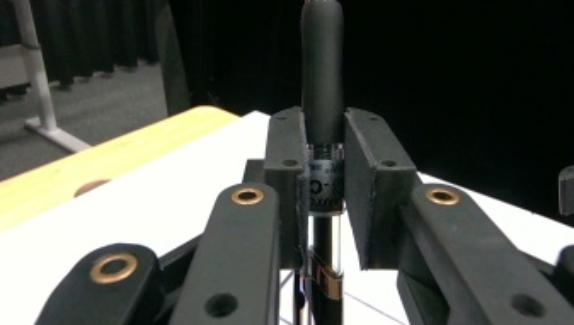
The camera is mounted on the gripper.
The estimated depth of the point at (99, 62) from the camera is 226.9 cm.
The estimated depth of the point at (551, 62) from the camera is 60.7 cm.
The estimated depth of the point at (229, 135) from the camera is 48.7 cm.
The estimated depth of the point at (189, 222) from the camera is 33.6 cm.
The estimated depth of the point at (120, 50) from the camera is 238.2 cm.
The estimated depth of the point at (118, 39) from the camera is 235.1 cm.
